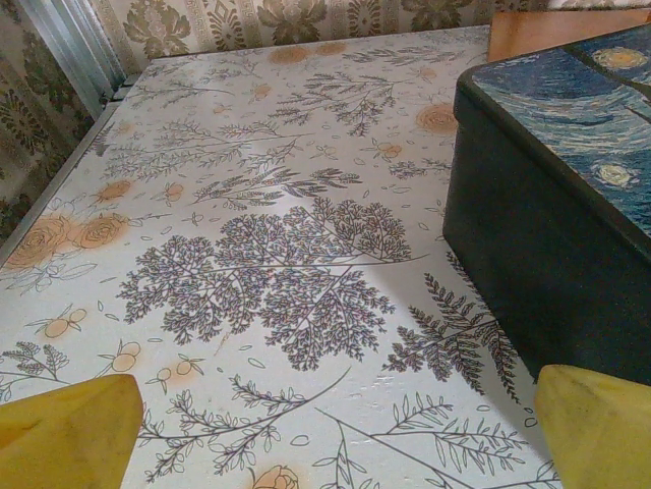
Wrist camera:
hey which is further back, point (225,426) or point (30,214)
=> point (30,214)
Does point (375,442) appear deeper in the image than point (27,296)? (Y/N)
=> N
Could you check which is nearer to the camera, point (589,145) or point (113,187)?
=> point (589,145)
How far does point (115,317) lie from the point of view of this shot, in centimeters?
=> approx. 20.1 centimeters
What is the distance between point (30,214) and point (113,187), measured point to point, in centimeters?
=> approx. 6.3 centimeters
